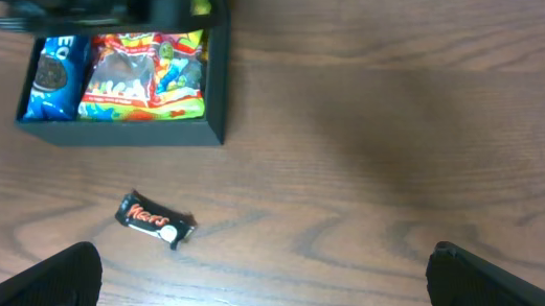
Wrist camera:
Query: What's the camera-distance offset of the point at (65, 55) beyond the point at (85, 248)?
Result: Depth difference is 9.7 in.
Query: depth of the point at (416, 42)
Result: I'd estimate 16.4 in.
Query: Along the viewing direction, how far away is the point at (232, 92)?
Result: Estimated at 16.0 in.
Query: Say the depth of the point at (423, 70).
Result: I'd say 16.0 in.
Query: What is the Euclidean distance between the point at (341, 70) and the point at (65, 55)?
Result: The distance is about 12.0 in.
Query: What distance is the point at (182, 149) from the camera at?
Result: Roughly 15.4 in.
